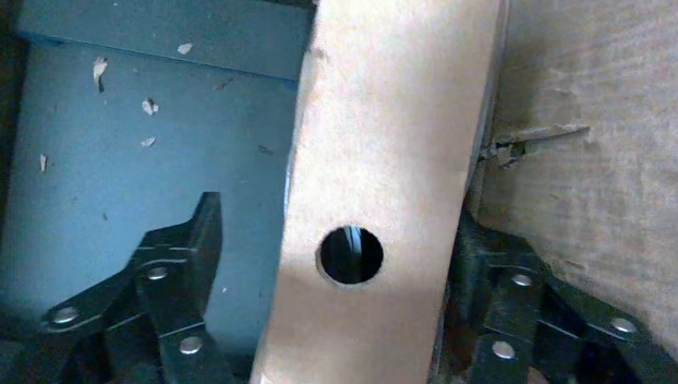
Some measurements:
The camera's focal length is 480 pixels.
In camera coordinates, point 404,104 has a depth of 0.123 m.
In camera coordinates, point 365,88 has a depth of 0.122 m.
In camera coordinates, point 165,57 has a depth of 0.249 m.
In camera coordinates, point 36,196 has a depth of 0.257 m.
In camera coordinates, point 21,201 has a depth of 0.257 m.
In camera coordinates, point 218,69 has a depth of 0.258 m.
